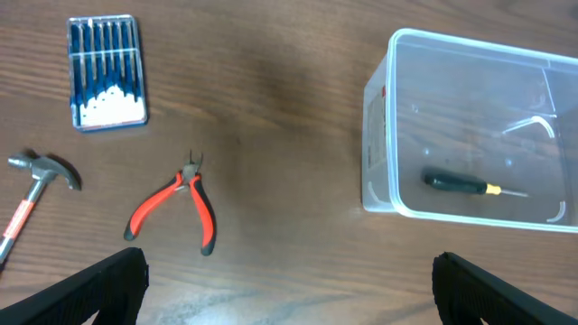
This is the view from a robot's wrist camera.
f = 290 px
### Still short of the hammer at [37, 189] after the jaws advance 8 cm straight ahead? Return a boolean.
true

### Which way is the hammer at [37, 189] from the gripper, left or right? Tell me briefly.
I'd say left.

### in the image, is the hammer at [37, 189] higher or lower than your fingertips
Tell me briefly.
In the image, the hammer at [37, 189] appears higher than the fingertips.

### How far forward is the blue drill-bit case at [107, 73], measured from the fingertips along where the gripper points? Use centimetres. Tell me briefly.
Around 26.3 cm to go.

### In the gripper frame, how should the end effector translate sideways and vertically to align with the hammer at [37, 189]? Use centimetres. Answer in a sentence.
It's 25.1 cm left and 7.7 cm down in the gripper's frame.

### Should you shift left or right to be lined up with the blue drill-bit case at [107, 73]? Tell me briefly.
Confirmed: left.

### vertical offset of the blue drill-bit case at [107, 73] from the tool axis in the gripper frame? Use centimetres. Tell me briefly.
It's 1.9 cm up.

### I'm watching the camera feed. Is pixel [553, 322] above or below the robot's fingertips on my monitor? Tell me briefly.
Pixel [553, 322] appears below the robot's fingertips in the image.

